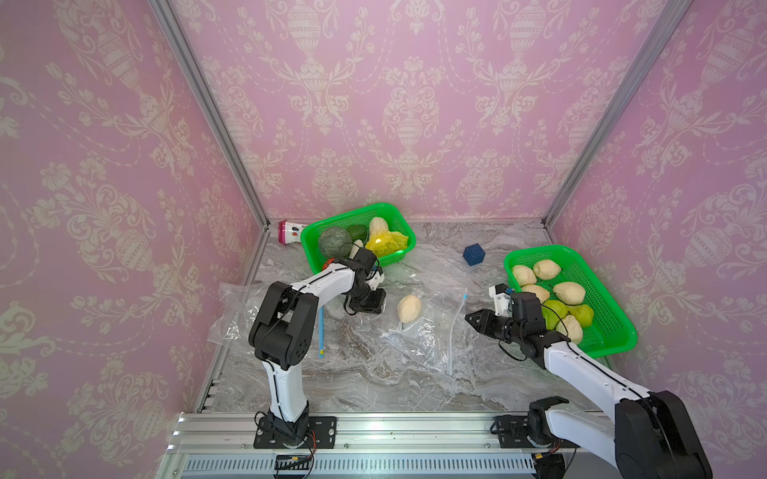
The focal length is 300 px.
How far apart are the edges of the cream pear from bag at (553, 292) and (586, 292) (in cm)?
9.8
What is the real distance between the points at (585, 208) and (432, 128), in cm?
60.9
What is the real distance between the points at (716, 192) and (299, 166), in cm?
111.6
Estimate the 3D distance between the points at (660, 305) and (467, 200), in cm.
66.3
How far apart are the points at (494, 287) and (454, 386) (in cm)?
30.0
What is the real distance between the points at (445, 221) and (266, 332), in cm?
88.0
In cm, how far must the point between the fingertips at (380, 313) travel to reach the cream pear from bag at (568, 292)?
59.9
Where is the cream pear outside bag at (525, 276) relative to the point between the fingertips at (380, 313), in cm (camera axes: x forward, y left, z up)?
4.7, -47.7, 11.0
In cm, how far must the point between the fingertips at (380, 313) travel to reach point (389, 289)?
10.7
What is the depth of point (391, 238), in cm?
106.4
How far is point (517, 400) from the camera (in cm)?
80.3
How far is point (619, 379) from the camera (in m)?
0.488
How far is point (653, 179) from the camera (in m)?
0.776
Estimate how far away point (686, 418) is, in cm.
42.0
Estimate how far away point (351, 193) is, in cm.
115.3
